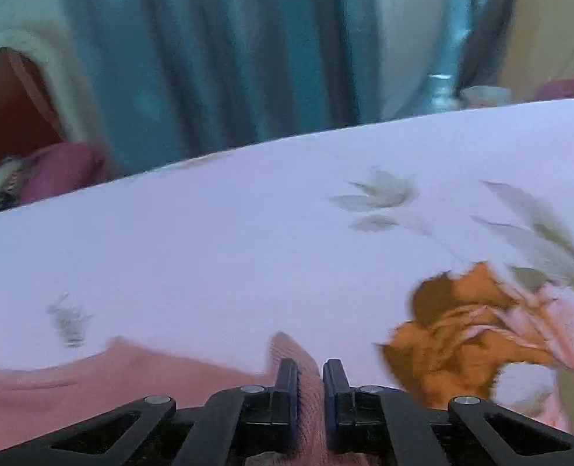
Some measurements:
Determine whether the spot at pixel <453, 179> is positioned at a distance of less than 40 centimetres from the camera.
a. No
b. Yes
b.
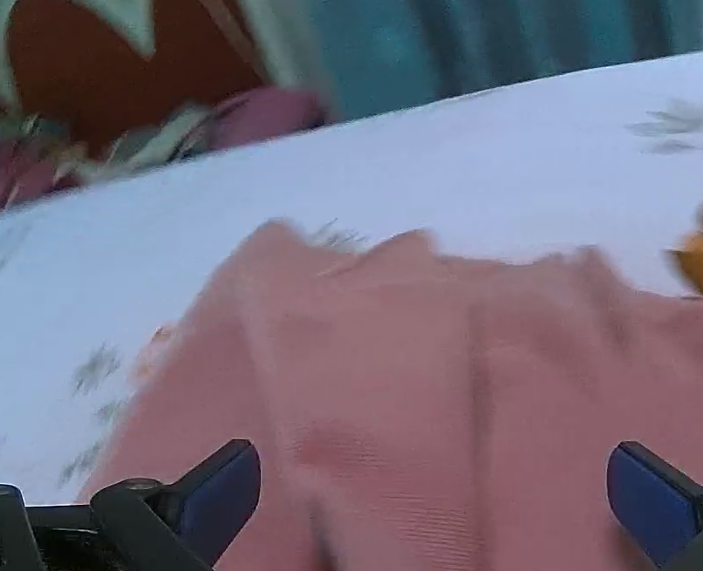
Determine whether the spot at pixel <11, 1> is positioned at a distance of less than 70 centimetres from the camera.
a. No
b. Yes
a.
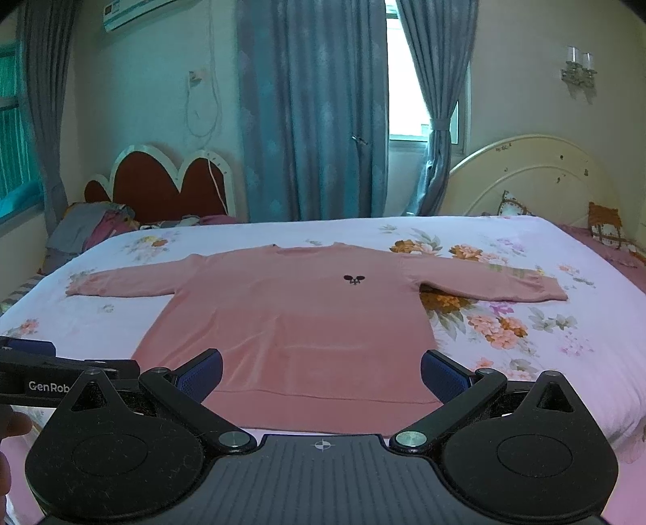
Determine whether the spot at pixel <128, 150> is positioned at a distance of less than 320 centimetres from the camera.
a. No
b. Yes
b.
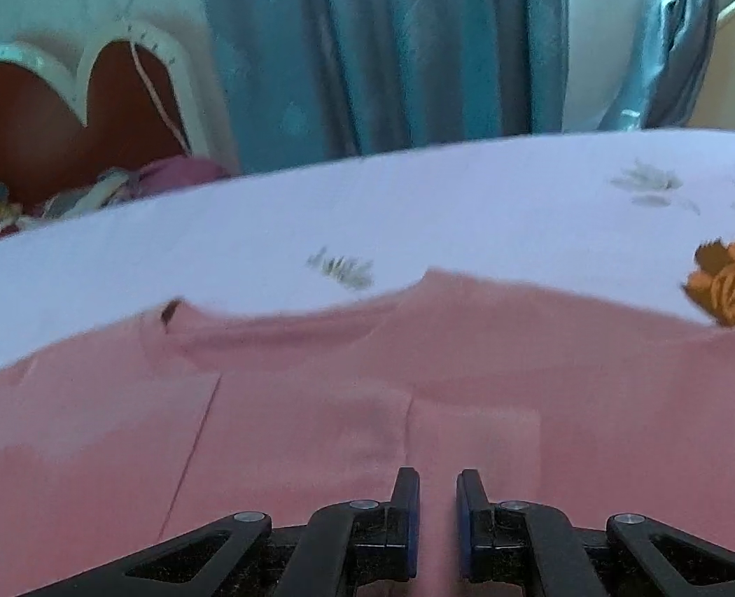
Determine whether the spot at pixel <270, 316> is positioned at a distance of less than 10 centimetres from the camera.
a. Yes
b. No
b.
